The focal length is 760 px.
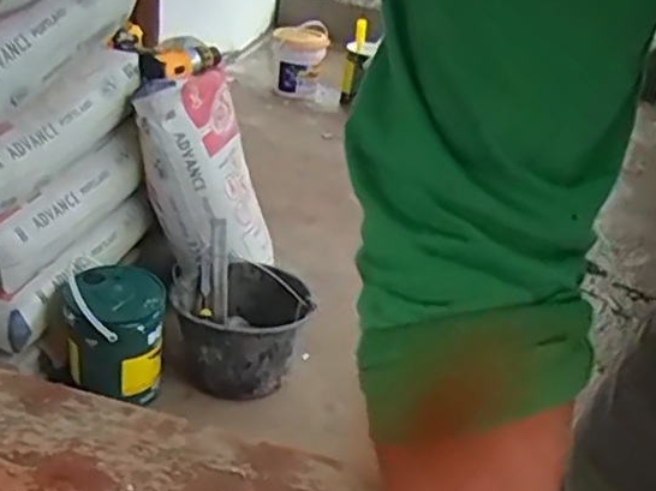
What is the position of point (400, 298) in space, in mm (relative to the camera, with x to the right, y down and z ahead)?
(27, 20, 291)

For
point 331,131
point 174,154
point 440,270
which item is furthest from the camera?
point 331,131

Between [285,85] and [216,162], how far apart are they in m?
1.455

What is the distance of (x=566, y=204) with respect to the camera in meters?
0.295

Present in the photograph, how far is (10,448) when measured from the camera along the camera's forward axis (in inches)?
20.74

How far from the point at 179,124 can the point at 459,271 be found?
1193 millimetres

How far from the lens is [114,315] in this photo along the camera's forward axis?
124.2 centimetres

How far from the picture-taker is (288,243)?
6.453ft

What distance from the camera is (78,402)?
1.904 feet

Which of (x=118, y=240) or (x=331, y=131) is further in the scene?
(x=331, y=131)

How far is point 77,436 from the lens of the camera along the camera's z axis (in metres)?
0.550

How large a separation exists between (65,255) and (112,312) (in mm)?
158

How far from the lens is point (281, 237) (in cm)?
200.2

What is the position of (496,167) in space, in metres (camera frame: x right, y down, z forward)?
(0.058, -0.027, 0.281)

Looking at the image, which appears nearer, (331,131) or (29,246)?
(29,246)

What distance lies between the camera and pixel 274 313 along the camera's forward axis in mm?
1586

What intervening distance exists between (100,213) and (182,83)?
284 millimetres

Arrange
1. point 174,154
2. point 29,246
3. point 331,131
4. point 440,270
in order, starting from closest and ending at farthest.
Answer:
1. point 440,270
2. point 29,246
3. point 174,154
4. point 331,131

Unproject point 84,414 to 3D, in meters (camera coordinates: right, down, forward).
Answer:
(-0.191, 0.132, 0.572)

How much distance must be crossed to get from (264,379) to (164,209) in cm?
40.7

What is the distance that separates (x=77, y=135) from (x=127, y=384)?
1.456 ft

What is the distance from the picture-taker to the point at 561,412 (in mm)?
294
